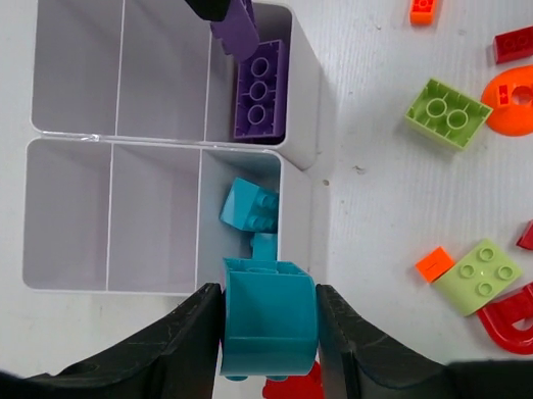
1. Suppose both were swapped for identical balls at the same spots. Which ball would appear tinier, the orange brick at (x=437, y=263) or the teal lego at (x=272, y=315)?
the orange brick
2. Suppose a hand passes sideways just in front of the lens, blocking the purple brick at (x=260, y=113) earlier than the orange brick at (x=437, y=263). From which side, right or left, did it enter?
left
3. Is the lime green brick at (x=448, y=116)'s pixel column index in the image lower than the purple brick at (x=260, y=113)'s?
no
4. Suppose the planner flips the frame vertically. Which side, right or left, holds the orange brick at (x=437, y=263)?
right
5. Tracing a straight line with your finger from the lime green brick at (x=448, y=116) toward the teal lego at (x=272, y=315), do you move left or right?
left
